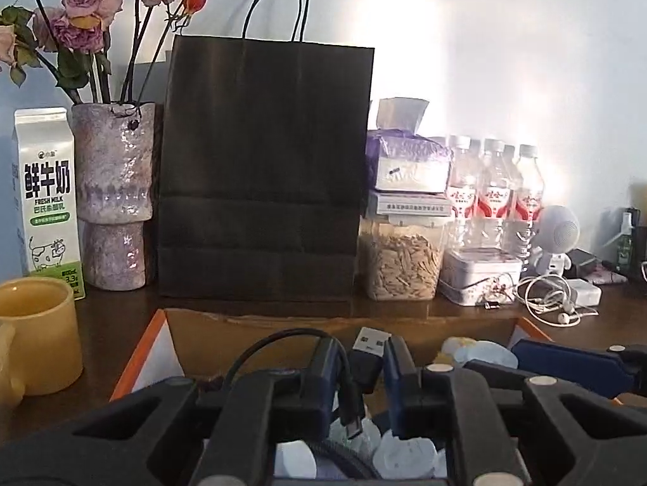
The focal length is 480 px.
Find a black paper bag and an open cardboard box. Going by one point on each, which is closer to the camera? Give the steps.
Black paper bag: at (263, 171), depth ≈ 56.4 cm
Open cardboard box: at (175, 336), depth ≈ 37.3 cm
Depths: 37.3 < 56.4
Closer to the camera: open cardboard box
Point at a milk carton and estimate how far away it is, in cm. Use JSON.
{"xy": [46, 200], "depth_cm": 45.4}
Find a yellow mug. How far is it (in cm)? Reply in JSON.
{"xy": [32, 339], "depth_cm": 30.5}
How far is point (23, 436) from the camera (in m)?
0.268
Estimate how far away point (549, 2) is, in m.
0.695
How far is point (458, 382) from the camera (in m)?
0.096
